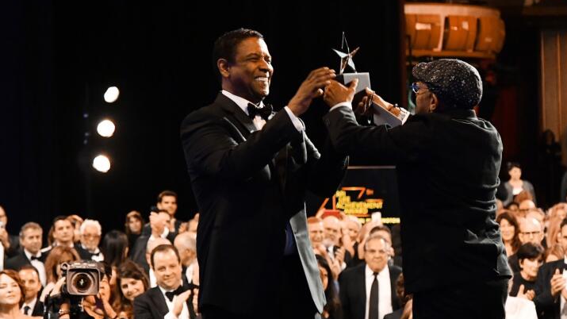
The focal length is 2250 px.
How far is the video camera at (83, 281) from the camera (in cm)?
1022.9
